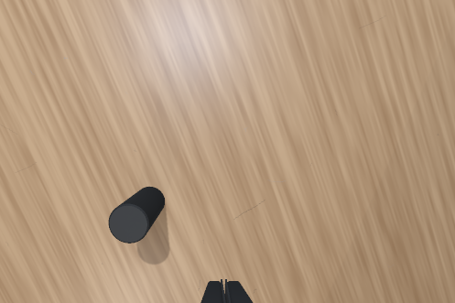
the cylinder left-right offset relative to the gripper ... 4 centimetres to the left
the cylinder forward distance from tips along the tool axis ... 5 centimetres
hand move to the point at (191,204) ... 2 centimetres to the left, 1 centimetre up, 11 centimetres forward
